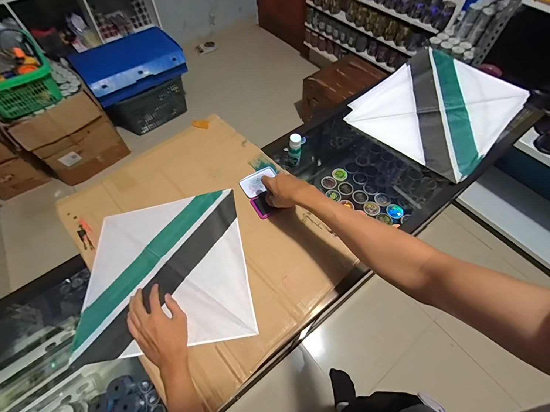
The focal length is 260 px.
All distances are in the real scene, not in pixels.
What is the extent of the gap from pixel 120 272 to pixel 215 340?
264 millimetres

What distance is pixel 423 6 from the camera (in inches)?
57.02

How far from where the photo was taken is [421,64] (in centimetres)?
83.1

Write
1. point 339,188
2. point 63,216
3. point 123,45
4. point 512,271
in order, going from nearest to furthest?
point 63,216
point 339,188
point 512,271
point 123,45

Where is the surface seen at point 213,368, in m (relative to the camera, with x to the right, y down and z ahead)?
(-0.114, 0.303, 0.488)

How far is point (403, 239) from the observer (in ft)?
1.295

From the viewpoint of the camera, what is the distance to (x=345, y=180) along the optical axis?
3.229 ft

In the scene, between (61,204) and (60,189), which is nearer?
(61,204)

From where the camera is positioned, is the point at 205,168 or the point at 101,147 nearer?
the point at 205,168

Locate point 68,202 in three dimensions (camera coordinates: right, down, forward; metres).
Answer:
(-0.533, -0.010, 0.677)

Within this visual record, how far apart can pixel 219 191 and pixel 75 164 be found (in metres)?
1.603

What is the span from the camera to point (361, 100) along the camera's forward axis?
84.6 cm

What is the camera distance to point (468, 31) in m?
1.224

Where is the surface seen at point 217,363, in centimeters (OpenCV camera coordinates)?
(-10.8, 29.5, 49.3)

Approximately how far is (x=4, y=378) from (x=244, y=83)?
251.6cm

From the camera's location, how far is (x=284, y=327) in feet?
1.720

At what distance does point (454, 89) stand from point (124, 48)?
6.472ft

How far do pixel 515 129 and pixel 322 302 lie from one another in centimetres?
136.2

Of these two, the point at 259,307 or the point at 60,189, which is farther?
the point at 60,189

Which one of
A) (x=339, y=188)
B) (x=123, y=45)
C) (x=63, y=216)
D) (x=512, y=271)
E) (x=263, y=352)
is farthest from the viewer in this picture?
(x=123, y=45)

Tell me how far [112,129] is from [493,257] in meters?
2.615

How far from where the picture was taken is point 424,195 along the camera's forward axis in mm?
989

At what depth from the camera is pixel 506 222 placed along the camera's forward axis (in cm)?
168.4
